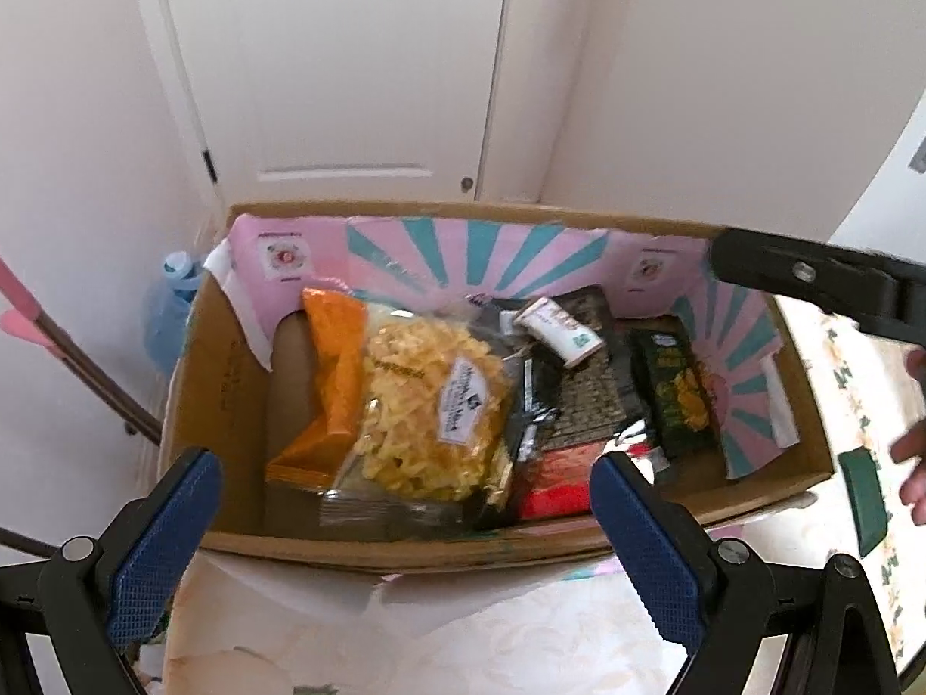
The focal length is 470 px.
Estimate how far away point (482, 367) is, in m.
0.221
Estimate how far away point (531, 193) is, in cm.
134.4
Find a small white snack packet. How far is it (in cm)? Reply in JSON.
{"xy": [561, 334], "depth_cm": 24.6}
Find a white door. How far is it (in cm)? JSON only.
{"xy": [348, 28], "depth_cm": 88.0}
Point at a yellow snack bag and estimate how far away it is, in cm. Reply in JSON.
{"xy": [431, 417], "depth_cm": 19.8}
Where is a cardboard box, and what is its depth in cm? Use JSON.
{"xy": [227, 361], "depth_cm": 21.2}
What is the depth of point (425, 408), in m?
0.197
